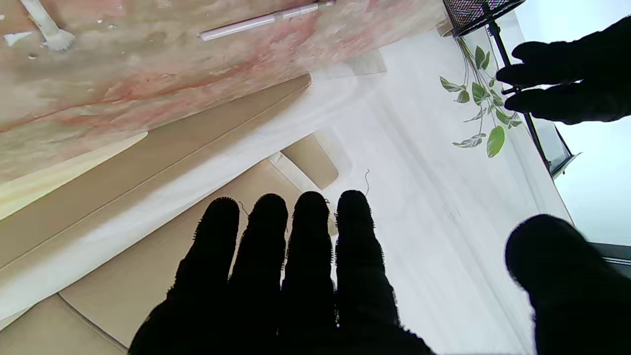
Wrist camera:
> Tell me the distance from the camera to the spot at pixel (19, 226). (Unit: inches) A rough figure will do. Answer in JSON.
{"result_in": 15}
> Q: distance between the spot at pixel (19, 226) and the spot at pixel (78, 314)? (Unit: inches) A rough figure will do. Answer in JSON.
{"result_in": 6}
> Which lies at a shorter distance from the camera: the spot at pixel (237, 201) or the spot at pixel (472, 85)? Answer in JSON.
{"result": "spot at pixel (237, 201)"}
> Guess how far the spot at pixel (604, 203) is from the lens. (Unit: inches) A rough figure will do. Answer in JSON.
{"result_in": 70}
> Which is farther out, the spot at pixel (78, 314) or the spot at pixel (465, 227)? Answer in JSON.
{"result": "spot at pixel (465, 227)"}
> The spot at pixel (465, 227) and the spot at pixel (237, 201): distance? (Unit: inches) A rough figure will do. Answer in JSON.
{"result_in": 28}
